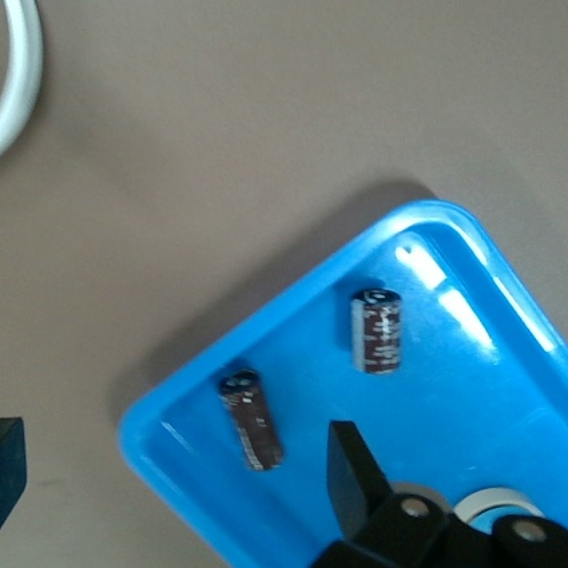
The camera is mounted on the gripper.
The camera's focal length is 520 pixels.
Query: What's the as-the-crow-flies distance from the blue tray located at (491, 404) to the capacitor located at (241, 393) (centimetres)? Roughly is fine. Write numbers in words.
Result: Seventeen centimetres.
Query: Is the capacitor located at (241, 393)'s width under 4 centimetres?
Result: Yes.
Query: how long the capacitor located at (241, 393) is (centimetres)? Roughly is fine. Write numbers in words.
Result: Seven centimetres.
